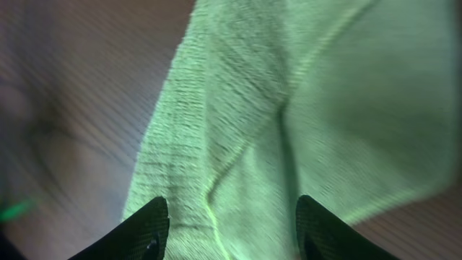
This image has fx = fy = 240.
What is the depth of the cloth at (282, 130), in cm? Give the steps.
Physical size ~ 19.2 cm
Edges: (146, 130), (457, 130)
Apparent size = 457 - 146 = 311 px
Depth = focal length * physical size / apparent size = 240 * 19.2 / 311 = 14.8 cm
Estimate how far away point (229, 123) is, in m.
0.16
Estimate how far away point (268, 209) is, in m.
0.16
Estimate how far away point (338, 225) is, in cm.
6.7
